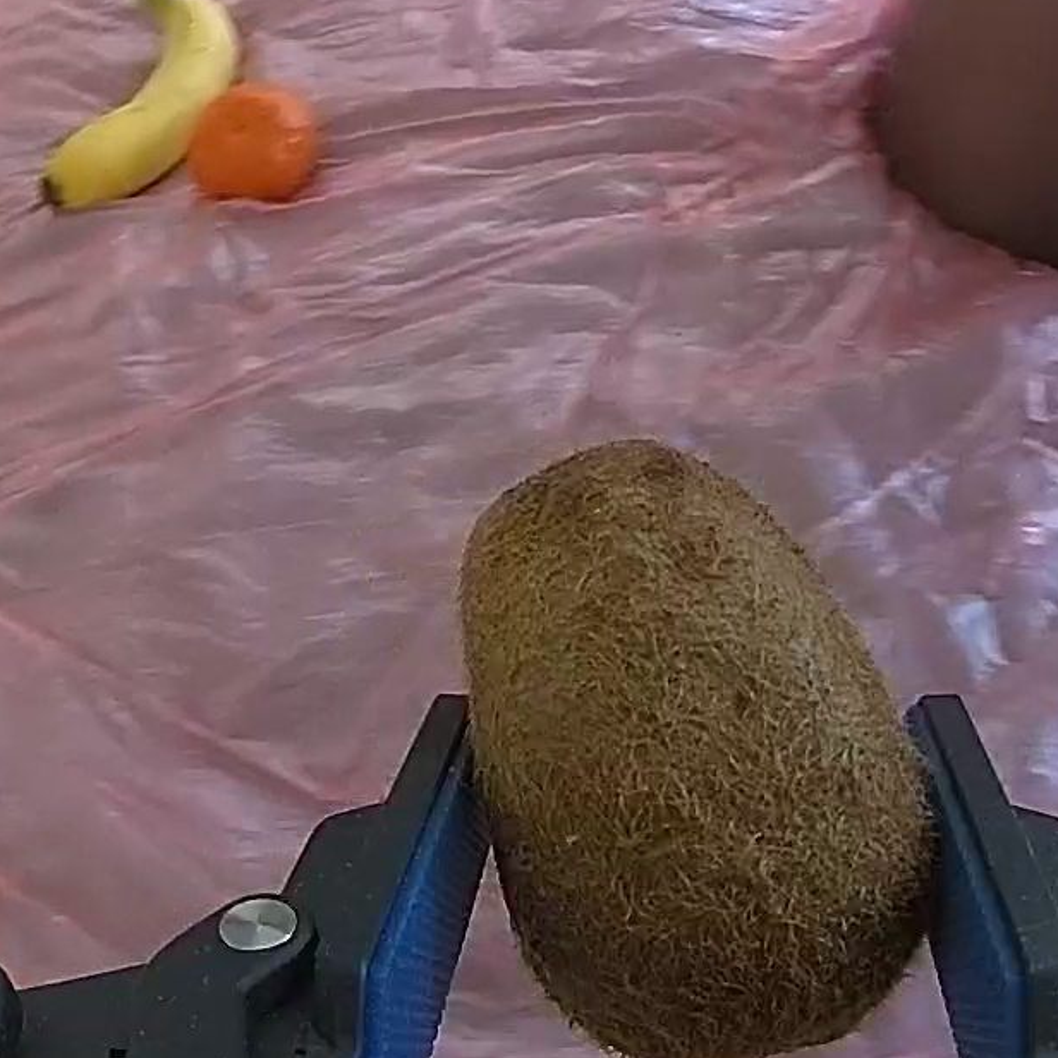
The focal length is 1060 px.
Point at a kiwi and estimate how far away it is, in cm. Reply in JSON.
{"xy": [705, 799], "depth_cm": 9.0}
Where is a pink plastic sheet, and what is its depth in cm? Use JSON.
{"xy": [9, 567], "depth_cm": 24.3}
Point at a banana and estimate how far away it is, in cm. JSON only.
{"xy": [124, 148], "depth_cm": 32.7}
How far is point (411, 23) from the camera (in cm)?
37.9
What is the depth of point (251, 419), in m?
0.276
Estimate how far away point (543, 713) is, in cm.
9.8
